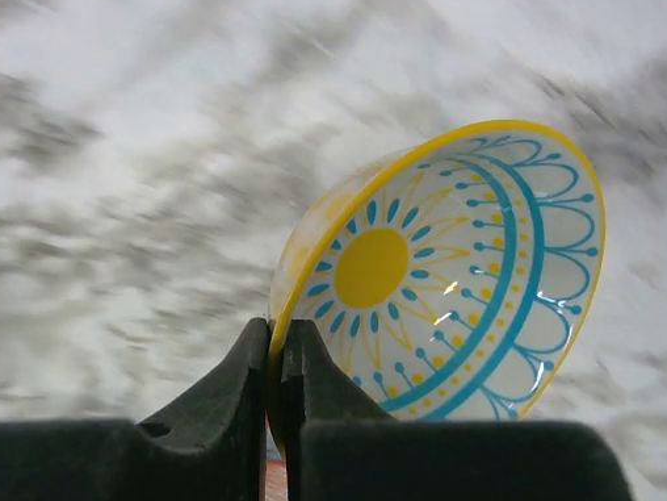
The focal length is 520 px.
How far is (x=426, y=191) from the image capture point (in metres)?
0.174

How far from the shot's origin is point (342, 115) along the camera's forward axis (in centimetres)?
29.2

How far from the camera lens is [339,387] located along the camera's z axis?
0.092 m

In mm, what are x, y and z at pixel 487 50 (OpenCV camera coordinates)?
(79, -102, 270)

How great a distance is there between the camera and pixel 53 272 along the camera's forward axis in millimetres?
356

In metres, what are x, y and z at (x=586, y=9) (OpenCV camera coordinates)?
(0.122, -0.116, 0.257)

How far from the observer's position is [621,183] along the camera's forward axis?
0.890ft

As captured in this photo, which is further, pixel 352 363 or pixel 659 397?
pixel 659 397

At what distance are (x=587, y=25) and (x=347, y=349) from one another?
20.0cm

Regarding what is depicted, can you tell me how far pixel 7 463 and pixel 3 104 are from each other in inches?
14.96

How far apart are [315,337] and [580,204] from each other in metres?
0.104

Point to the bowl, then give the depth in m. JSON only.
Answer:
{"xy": [447, 275], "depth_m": 0.194}

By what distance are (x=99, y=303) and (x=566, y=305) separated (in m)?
0.299

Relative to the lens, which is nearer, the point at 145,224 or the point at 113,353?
the point at 145,224

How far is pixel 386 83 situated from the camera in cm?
28.3

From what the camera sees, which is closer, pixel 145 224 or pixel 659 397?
pixel 659 397

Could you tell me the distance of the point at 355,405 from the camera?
0.084 meters

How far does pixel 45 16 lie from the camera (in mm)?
314
